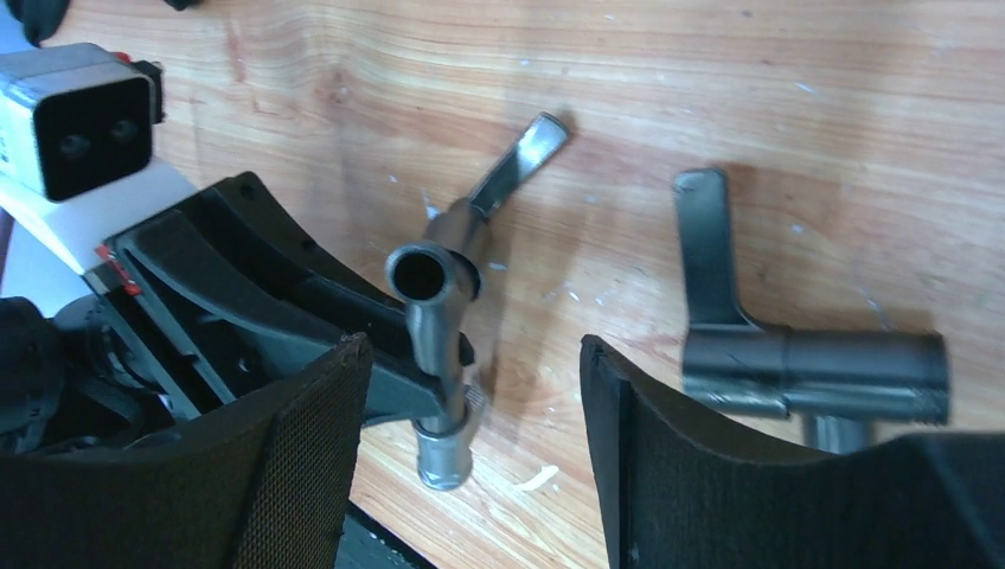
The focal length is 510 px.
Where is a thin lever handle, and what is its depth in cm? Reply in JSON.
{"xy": [542, 139], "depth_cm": 18.8}
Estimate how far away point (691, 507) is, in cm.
6.6
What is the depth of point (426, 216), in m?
0.242
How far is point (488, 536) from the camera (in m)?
0.280
